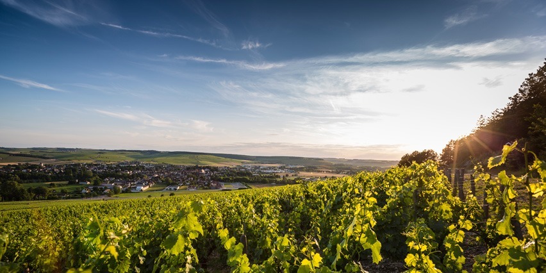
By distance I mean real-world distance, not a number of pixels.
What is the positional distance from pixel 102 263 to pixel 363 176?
976 centimetres

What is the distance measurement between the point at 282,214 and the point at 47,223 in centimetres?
1975

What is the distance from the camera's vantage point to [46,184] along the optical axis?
63188 millimetres

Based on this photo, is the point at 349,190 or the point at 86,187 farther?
the point at 86,187

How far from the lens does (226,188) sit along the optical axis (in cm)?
6669

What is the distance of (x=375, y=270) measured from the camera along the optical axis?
668 centimetres

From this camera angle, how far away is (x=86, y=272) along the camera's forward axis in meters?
1.38

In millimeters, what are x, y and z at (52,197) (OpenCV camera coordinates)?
(-47136, 13067, 53656)

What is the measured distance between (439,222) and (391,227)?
3.41ft

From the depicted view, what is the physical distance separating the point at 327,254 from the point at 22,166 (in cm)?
11095

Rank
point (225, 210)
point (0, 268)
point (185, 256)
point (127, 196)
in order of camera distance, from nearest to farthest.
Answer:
point (0, 268) < point (185, 256) < point (225, 210) < point (127, 196)

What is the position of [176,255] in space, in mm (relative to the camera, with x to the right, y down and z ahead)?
(-1326, 1634, 3455)

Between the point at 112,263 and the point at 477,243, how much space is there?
869 cm

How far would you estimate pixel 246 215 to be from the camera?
8547 mm

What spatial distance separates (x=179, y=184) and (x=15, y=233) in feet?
204

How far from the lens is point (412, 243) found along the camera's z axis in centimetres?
340

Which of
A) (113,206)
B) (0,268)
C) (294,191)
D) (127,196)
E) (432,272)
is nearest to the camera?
(0,268)

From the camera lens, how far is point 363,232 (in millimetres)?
3012

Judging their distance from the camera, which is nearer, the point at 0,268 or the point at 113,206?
the point at 0,268

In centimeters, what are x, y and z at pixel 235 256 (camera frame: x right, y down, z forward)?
(-46, 147, 307)

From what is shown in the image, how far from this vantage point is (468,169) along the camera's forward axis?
26547 mm

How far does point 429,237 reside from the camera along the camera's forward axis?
12.5 feet

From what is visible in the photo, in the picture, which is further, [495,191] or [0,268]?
[495,191]
